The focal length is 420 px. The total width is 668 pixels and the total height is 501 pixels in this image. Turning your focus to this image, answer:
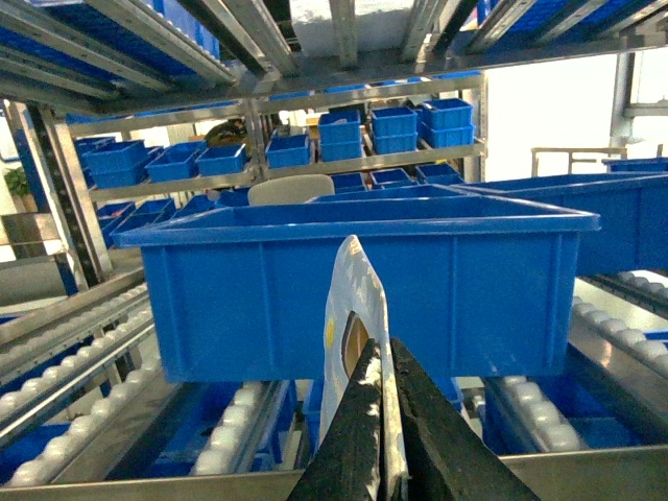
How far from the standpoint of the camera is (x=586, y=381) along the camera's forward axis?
1.609 feet

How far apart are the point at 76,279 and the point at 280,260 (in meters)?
0.922

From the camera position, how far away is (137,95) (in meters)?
1.089

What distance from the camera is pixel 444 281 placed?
0.420m

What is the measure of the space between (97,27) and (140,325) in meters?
0.544

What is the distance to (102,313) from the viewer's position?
37.02 inches

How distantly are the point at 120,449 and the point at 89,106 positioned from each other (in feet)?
3.205

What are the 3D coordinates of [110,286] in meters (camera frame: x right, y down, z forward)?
(-0.614, 0.069, 1.077)

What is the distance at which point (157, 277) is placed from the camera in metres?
0.441

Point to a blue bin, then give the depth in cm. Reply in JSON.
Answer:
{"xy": [229, 292], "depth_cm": 43.7}

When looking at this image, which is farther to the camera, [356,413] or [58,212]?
[58,212]

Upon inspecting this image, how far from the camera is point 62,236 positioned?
1041mm

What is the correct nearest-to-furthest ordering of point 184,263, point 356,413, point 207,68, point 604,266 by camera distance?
point 356,413 → point 184,263 → point 604,266 → point 207,68

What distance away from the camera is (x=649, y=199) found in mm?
719

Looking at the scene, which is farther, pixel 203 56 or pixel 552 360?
pixel 203 56

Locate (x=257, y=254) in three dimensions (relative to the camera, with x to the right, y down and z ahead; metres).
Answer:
(-0.090, -0.006, 0.422)

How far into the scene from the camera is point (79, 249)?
1.060 m

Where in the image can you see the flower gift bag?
(351, 286)

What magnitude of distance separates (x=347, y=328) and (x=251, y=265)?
0.967 feet
